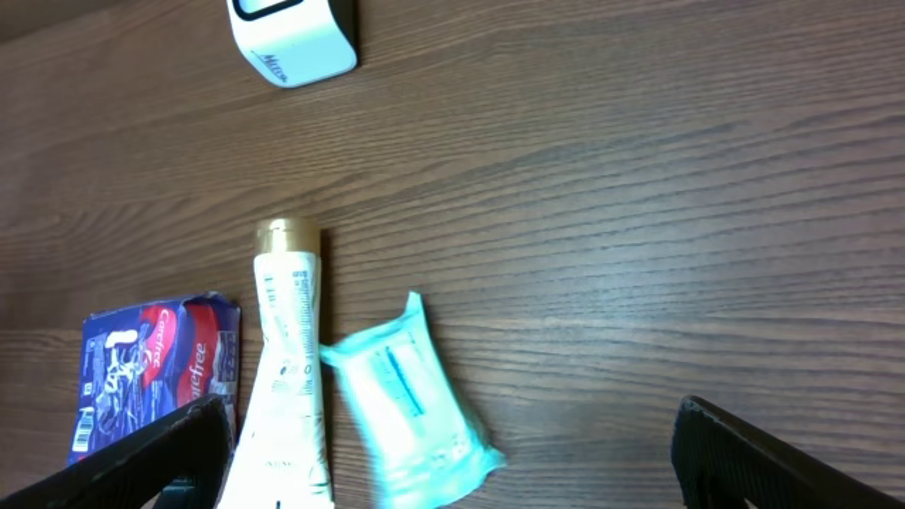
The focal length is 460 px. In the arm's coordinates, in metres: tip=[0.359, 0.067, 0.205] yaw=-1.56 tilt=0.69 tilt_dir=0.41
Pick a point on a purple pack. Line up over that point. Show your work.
Purple pack: pixel (159, 345)
Going straight down, the gripper lands at: (553, 370)
Gap right in the picture: about -0.272 m
Gap up in the picture: about 0.015 m
Picture right, in the arm's axes = (cos(yaw), sin(yaw)) = (cos(-1.56), sin(-1.56)) = (0.011, -1.000)
Picture up, in the arm's axes = (-sin(yaw), cos(yaw)) = (1.000, 0.011)
Move = gap right * picture right + gap up * picture up = -0.272 * (0.011, -1.000) + 0.015 * (1.000, 0.011) = (0.012, 0.272) m
Target = tip + move = (0.359, 0.067) + (0.012, 0.272) = (0.371, 0.339) m
Length of the move = sqrt(0.012^2 + 0.272^2) = 0.272 m
Lined up to begin with (within 0.02 m)? 0.272 >= 0.02, so no
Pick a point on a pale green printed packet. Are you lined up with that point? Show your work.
Pale green printed packet: pixel (434, 458)
Going straight down, the gripper lands at: (553, 370)
Gap right in the picture: about -0.072 m
Gap up in the picture: about -0.052 m
Picture right, in the arm's axes = (cos(yaw), sin(yaw)) = (cos(-1.56), sin(-1.56)) = (0.011, -1.000)
Picture up, in the arm's axes = (-sin(yaw), cos(yaw)) = (1.000, 0.011)
Move = gap right * picture right + gap up * picture up = -0.072 * (0.011, -1.000) + (-0.052) * (1.000, 0.011) = (-0.053, 0.071) m
Target = tip + move = (0.359, 0.067) + (-0.053, 0.071) = (0.306, 0.138) m
Length of the move = sqrt((-0.053)^2 + 0.071^2) = 0.089 m
Lined up (within 0.02 m)? 0.089 >= 0.02, so no
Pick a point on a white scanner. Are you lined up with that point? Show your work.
White scanner: pixel (293, 34)
Going straight down, the gripper lands at: (553, 370)
Gap right in the picture: about -0.181 m
Gap up in the picture: about 0.251 m
Picture right, in the arm's axes = (cos(yaw), sin(yaw)) = (cos(-1.56), sin(-1.56)) = (0.011, -1.000)
Picture up, in the arm's axes = (-sin(yaw), cos(yaw)) = (1.000, 0.011)
Move = gap right * picture right + gap up * picture up = -0.181 * (0.011, -1.000) + 0.251 * (1.000, 0.011) = (0.249, 0.184) m
Target = tip + move = (0.359, 0.067) + (0.249, 0.184) = (0.608, 0.251) m
Length of the move = sqrt(0.249^2 + 0.184^2) = 0.310 m
Lined up (within 0.02 m)? 0.310 >= 0.02, so no
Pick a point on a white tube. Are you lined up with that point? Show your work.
White tube: pixel (277, 480)
Going straight down, the gripper lands at: (553, 370)
Gap right in the picture: about -0.183 m
Gap up in the picture: about -0.074 m
Picture right, in the arm's axes = (cos(yaw), sin(yaw)) = (cos(-1.56), sin(-1.56)) = (0.011, -1.000)
Picture up, in the arm's axes = (-sin(yaw), cos(yaw)) = (1.000, 0.011)
Move = gap right * picture right + gap up * picture up = -0.183 * (0.011, -1.000) + (-0.074) * (1.000, 0.011) = (-0.076, 0.182) m
Target = tip + move = (0.359, 0.067) + (-0.076, 0.182) = (0.283, 0.249) m
Length of the move = sqrt((-0.076)^2 + 0.182^2) = 0.197 m
Lined up (within 0.02 m)? 0.197 >= 0.02, so no
